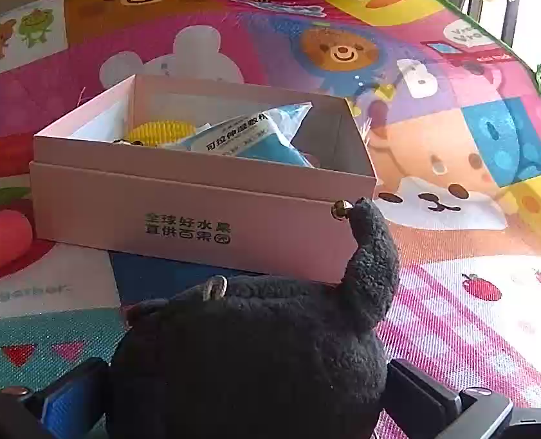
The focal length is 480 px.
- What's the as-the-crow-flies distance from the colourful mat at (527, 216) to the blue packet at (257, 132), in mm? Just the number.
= 309
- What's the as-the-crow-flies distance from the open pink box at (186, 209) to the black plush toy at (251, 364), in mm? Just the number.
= 164
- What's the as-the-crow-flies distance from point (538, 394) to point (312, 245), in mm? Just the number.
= 148
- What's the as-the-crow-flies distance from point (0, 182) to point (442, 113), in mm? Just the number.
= 435
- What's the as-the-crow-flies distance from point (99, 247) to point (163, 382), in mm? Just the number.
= 186
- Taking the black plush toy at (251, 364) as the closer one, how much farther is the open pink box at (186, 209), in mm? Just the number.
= 154
